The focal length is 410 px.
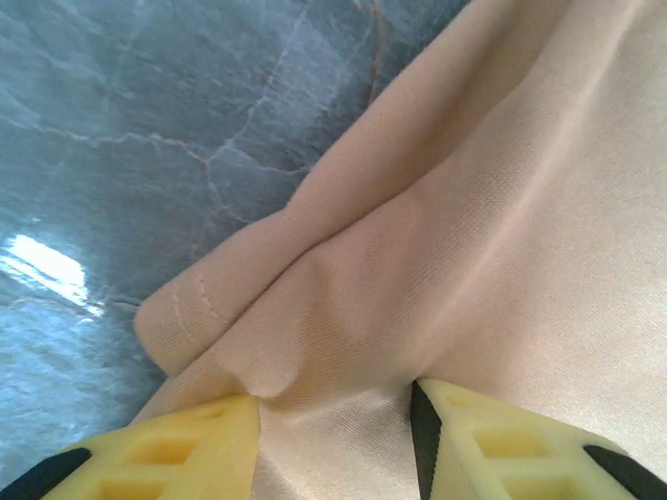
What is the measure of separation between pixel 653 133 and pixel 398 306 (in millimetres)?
72

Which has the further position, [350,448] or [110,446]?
[350,448]

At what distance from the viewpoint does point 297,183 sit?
0.083 m

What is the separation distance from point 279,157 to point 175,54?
25mm

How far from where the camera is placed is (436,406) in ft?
0.254

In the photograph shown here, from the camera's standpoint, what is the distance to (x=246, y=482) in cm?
8.4

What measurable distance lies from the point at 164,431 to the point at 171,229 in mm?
37

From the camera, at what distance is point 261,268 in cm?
8.1

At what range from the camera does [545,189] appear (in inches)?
3.54

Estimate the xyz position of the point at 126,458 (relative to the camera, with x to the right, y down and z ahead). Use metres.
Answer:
(-0.032, 0.033, 0.065)

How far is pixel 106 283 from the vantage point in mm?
80

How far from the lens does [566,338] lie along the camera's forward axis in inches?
3.96

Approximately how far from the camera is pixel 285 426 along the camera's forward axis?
0.300ft

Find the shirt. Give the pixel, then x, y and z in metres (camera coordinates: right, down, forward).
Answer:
(469, 229), at (0.028, -0.004, 0.081)

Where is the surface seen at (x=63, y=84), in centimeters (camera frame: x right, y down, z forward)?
(-4.3, -2.7, 6.6)

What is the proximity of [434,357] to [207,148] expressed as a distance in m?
0.066

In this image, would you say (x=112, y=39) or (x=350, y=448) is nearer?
(x=112, y=39)
